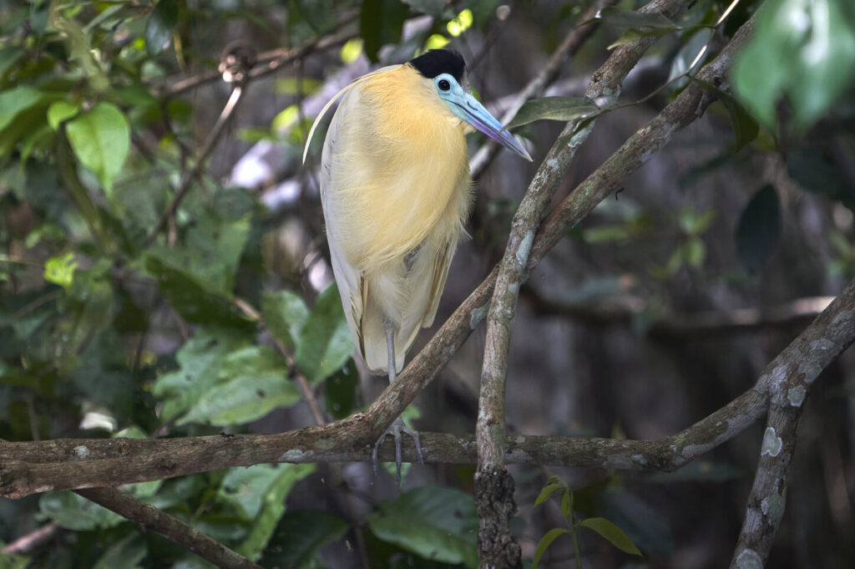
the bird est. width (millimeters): 125
